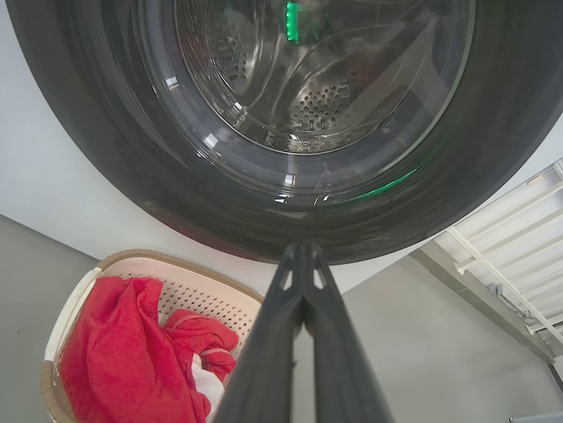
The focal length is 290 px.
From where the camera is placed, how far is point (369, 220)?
1.131ft

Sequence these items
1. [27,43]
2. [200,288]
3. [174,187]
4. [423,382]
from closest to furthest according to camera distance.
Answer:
[27,43] < [174,187] < [200,288] < [423,382]

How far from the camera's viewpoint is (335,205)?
0.350 metres

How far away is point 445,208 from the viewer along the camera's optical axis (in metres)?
0.311

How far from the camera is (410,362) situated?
35.71 inches

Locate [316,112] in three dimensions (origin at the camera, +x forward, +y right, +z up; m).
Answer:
(0.337, 0.041, 0.118)

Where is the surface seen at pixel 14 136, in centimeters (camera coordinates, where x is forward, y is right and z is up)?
(35.4, -32.6, 9.1)

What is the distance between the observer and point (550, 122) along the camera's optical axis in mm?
237

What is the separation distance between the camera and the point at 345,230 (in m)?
0.356

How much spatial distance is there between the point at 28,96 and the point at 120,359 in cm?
31.1

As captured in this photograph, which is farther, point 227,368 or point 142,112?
point 227,368

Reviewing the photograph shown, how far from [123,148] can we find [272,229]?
7.45 inches

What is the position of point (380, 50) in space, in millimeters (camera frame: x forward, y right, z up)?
(281, 101, 165)

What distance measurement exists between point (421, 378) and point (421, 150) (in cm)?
90.1

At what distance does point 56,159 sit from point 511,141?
1.690 ft

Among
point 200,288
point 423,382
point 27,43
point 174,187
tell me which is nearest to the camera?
point 27,43

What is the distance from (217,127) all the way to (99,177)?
16.8cm

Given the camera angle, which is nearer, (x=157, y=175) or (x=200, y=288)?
(x=157, y=175)

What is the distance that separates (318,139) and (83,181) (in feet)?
1.022

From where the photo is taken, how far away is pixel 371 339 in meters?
0.861

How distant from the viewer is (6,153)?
1.220 feet

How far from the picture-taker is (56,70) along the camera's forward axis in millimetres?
260
